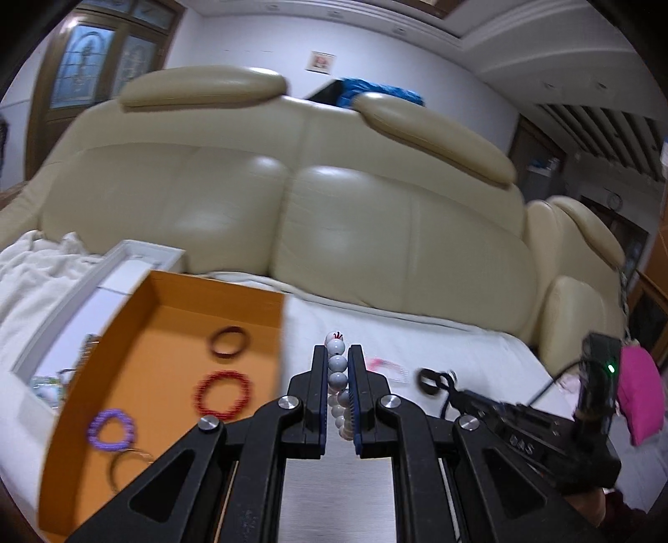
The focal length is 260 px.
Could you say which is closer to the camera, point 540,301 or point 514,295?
point 514,295

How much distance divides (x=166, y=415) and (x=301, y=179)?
47.2 centimetres

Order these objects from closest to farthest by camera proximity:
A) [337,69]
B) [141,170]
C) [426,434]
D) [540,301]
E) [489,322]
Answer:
[426,434]
[141,170]
[489,322]
[540,301]
[337,69]

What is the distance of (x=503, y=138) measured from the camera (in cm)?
311.0

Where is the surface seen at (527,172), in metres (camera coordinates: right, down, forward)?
(3.681, -2.169, 3.472)

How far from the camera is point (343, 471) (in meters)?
0.204

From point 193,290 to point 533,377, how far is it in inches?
25.32

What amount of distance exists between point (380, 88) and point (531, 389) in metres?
1.025

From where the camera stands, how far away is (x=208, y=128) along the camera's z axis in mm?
482

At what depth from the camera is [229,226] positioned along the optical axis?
433 millimetres

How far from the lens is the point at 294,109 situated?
1.713ft

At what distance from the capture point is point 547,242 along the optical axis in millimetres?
589

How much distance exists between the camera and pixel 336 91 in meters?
0.735

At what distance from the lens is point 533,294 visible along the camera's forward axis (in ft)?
1.938

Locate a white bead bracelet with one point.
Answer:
(337, 376)

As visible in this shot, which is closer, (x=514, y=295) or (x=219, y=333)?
(x=219, y=333)

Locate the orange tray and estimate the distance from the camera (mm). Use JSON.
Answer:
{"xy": [175, 293], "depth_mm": 303}

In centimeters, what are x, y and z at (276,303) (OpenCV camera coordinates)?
(-7.2, 2.1, 31.8)

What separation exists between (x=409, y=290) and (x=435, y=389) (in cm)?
20.0
